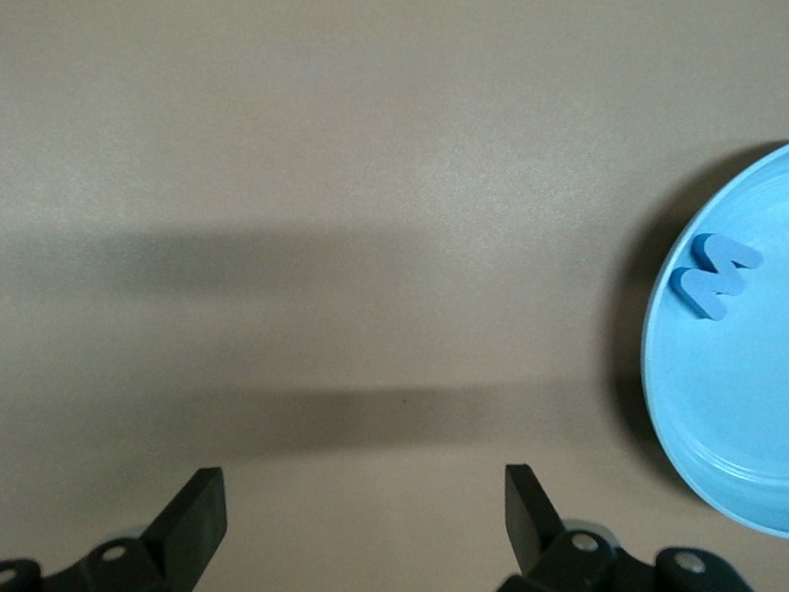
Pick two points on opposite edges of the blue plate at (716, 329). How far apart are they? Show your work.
Real size ≈ 14.7 cm
Edges: (715, 195), (715, 507)
Apparent size = 507 - 195 = 312 px
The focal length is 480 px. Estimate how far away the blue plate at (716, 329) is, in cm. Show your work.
Distance from the camera = focal length · real size / apparent size = 480 · 14.7 / 312 = 22.6 cm
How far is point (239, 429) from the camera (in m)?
0.238
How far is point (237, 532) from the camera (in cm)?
24.5
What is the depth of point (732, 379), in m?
0.241
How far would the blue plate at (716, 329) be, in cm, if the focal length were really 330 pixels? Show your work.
Distance from the camera = focal length · real size / apparent size = 330 · 14.7 / 312 = 15.5 cm
